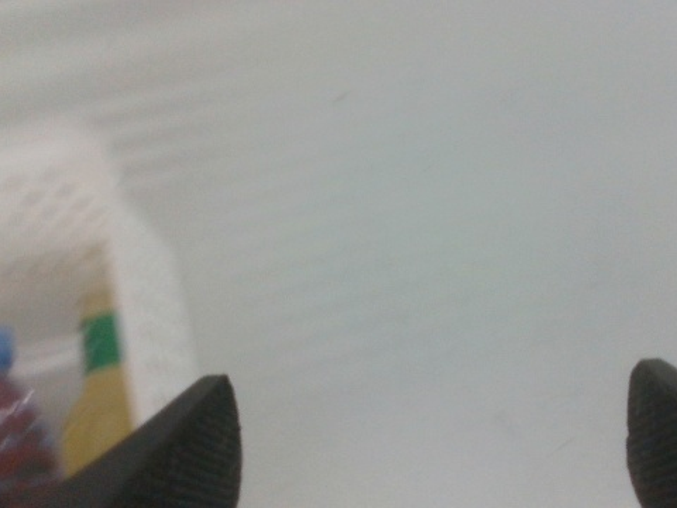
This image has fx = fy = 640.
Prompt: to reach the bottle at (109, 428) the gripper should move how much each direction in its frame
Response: Left by 15.2 cm / down by 11.7 cm / forward by 15.8 cm

